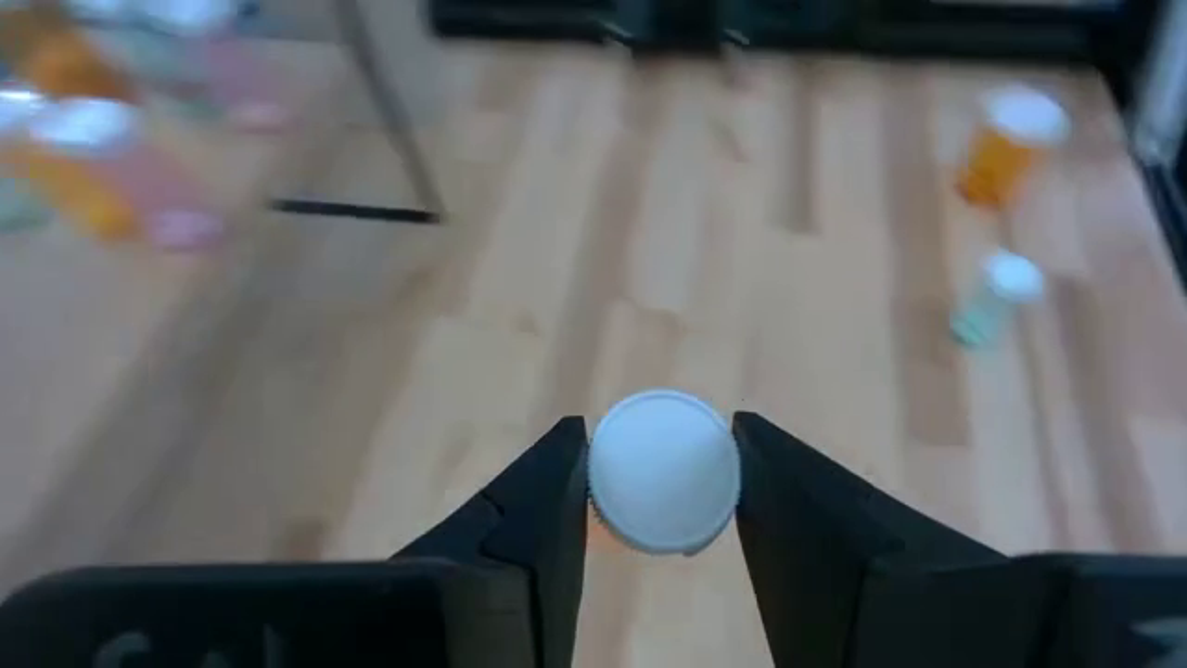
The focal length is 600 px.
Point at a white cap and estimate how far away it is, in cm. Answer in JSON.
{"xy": [663, 470], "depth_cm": 9.6}
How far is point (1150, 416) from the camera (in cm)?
34.3
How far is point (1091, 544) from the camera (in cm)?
31.0
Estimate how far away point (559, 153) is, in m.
0.499
